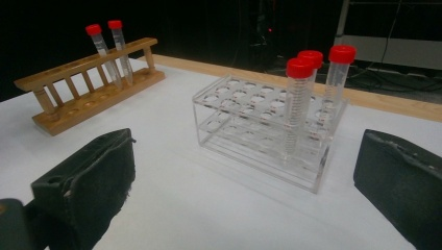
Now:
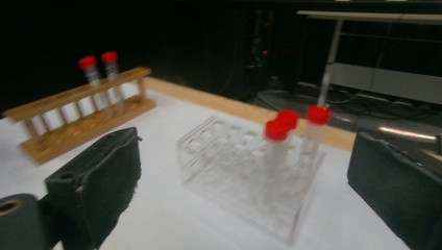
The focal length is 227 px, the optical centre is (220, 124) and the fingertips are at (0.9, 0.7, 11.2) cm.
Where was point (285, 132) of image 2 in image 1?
[309, 68]
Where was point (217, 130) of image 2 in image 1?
[233, 85]
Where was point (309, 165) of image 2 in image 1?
[332, 110]
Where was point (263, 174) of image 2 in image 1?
[285, 120]
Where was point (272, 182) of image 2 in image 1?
[295, 130]
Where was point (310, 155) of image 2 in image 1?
[332, 103]
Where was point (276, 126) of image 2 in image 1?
[300, 62]
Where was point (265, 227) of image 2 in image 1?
[288, 178]
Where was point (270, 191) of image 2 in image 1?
[292, 139]
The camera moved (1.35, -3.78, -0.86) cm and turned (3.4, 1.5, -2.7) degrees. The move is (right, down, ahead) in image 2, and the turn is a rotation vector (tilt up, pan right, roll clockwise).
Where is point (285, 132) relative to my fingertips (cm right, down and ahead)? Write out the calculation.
Match in image 1: (309, 68)
Lens distortion: small
Corrected for the turn = (309, 68) rotated by (-3.4, -1.5, 2.7) degrees = (303, 87)
Shift in y = 87 - 132 = -45 px
Pixels from centre = 87 - 124 = -37 px
Depth = (focal length · move down - pixels from centre · move ahead) / shift = (227 · (-3.78) - (-37) · (-0.86)) / (-45) = (-858.06 - 31.82) / (-45) = -889.88 / (-45) = 19.8 cm
Right of the camera = (x - centre x) · depth / focal length = (285 - 220) · 19.8 / 227 = 5.7 cm
Down from the camera = (y - centre y) · depth / focal length = (132 - 124) · 19.8 / 227 = 0.7 cm
Offset = (right, down, depth) - fingertips = (5.7, 0.7, 19.8) - (0.9, 0.7, 11.2) = (4.8, 0.0, 8.6) cm
Is that point where the fingertips would close? no
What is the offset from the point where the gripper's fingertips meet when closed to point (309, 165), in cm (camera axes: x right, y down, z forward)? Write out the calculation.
Match in image 1: (332, 110)
Lens distortion: small
Corrected for the turn = (332, 110) rotated by (-3.4, -1.5, 2.7) degrees = (325, 129)
Shift in y = 129 - 165 = -36 px
Pixels from centre = 129 - 124 = 5 px
Depth = (focal length · move down - pixels from centre · move ahead) / shift = (227 · (-3.78) - 5 · (-0.86)) / (-36) = (-858.06 - (-4.3)) / (-36) = -853.76 / (-36) = 23.7 cm
Right of the camera = (x - centre x) · depth / focal length = (309 - 220) · 23.7 / 227 = 9.3 cm
Down from the camera = (y - centre y) · depth / focal length = (165 - 124) · 23.7 / 227 = 4.3 cm
Offset = (right, down, depth) - fingertips = (9.3, 4.3, 23.7) - (0.9, 0.7, 11.2) = (8.4, 3.6, 12.5) cm
Is that point where the fingertips would close? no
